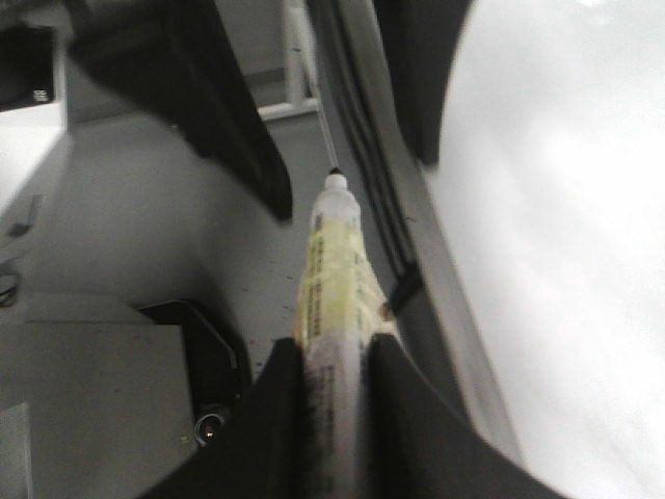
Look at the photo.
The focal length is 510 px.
* **the point at (243, 255)–the point at (155, 363) distance (m):** 0.428
* **camera-to-point at (551, 158) distance (m):** 0.242
* **straight-line distance the point at (551, 158) to the point at (115, 229) (m):** 1.126
* **direct distance the point at (476, 411)–the point at (588, 384) (m):** 0.057
* **viewer distance to the point at (476, 411) (m):** 0.259
* **the point at (566, 262)/the point at (155, 363) farther from lens:** point at (155, 363)
* **the point at (588, 384) depth estimate (m):** 0.226
* **distance from camera to the point at (243, 255) (m):** 1.169
